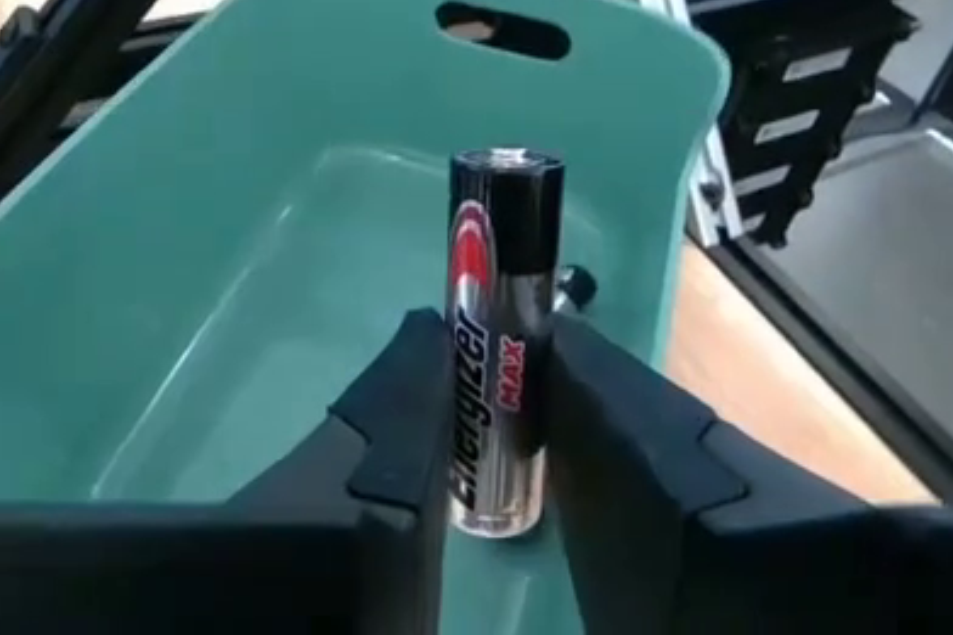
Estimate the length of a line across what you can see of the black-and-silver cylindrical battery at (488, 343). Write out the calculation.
True span ≈ 1.1 cm
Endpoints: (453, 342), (545, 345)
Span in pixels = sqrt((545 - 453)^2 + (345 - 342)^2) = 92 px
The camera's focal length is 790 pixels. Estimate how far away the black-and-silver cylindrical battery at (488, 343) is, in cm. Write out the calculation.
Distance from the camera = focal length * true span / span in pixels = 790 * 1.1 / 92 = 9.4 cm
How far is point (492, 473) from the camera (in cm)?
9.2
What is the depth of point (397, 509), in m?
0.056
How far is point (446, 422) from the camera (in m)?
0.076
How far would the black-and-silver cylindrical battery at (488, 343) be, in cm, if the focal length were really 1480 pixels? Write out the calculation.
Distance from the camera = focal length * true span / span in pixels = 1480 * 1.1 / 92 = 17.7 cm
